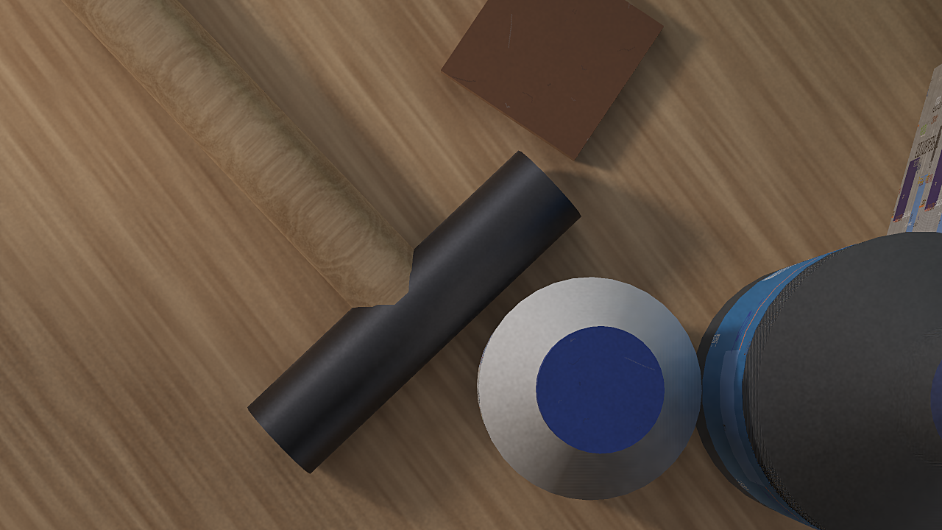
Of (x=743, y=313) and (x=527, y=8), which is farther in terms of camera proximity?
(x=527, y=8)

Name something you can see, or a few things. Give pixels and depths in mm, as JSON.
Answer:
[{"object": "bottle", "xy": [589, 388], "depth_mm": 638}]

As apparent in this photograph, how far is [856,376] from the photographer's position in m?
0.587

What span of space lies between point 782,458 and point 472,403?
0.204m

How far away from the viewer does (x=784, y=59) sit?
81.5 cm

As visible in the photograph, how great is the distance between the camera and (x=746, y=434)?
66.1 centimetres

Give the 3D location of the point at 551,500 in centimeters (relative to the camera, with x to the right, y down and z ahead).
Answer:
(2.4, 7.0, 81.0)

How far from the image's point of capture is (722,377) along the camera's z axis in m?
0.713

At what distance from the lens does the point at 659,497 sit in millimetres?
810

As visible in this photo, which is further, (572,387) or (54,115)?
(54,115)

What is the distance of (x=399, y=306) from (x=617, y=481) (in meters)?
0.128

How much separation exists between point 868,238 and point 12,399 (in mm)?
260

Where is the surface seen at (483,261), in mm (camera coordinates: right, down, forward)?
(4, -1, 786)

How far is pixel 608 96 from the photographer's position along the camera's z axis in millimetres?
808

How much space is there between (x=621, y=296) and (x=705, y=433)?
114 mm

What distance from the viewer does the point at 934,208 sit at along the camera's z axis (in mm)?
735

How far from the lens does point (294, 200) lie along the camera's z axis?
78.8cm

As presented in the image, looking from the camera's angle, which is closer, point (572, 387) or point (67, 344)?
point (572, 387)
